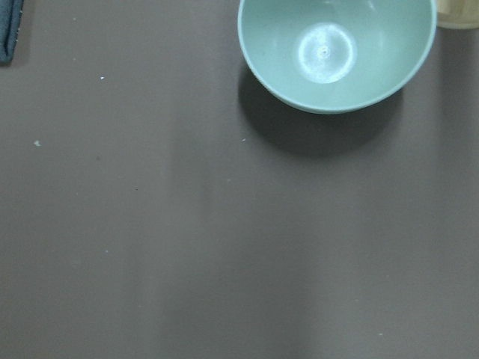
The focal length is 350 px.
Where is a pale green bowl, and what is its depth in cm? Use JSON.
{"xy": [330, 56], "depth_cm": 31.0}
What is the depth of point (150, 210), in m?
0.32
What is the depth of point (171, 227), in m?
0.31
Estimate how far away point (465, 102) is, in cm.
28.9
